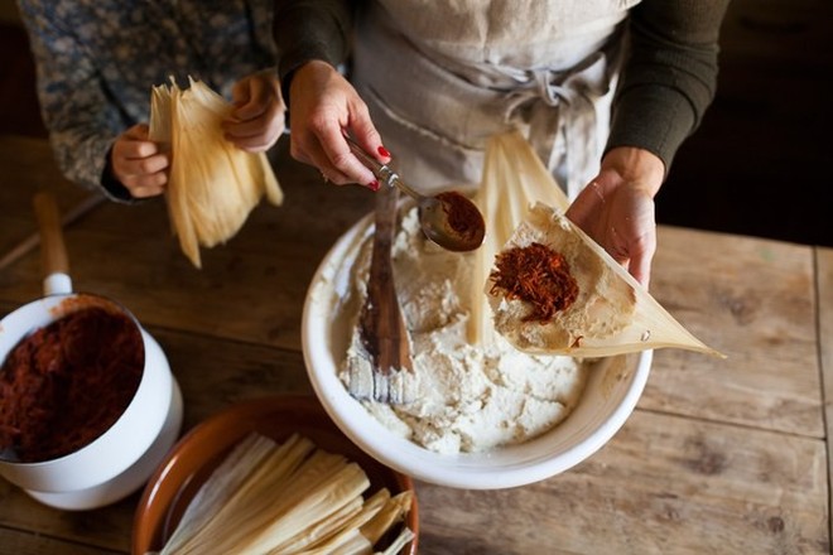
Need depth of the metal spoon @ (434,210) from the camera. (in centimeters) Approximately 105.0 cm.
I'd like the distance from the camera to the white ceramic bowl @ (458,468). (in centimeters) The depth is 98.7 cm.
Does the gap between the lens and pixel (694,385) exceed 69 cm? Yes
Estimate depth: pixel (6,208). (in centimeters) I'd say 131.1 cm.
